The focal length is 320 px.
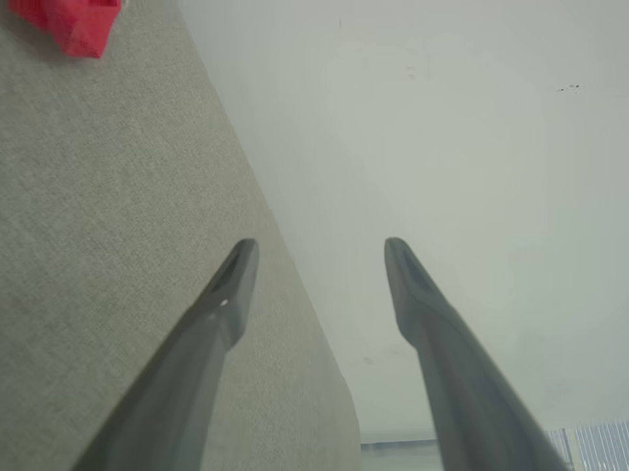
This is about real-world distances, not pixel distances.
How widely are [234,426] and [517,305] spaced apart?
796 mm

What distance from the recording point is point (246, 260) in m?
0.096

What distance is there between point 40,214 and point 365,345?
880 millimetres

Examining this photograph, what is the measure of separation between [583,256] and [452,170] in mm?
404

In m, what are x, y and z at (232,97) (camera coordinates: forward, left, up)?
(0.578, 0.148, 0.251)

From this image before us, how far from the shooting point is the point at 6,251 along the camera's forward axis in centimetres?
13.9

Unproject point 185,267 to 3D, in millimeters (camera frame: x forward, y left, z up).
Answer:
(244, 96, -24)

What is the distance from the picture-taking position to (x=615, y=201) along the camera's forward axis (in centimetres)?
62.0

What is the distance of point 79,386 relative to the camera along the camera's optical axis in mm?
157

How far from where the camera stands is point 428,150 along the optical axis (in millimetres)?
599

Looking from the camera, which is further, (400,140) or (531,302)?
(531,302)

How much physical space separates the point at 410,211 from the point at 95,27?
1.973 ft

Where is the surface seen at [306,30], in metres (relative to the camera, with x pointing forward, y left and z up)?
(0.509, 0.014, 0.336)

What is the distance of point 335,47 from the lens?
1.700ft

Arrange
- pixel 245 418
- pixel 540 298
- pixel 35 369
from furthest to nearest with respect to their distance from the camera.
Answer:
pixel 540 298
pixel 245 418
pixel 35 369

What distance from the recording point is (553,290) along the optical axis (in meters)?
0.762

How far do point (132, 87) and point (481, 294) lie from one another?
0.822 m

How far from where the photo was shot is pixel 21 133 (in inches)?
5.97

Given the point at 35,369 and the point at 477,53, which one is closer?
the point at 35,369

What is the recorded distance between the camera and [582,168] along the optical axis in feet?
1.940

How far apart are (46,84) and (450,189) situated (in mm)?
631

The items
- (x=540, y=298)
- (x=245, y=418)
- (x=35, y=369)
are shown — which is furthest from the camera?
(x=540, y=298)

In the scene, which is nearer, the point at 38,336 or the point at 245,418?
the point at 38,336
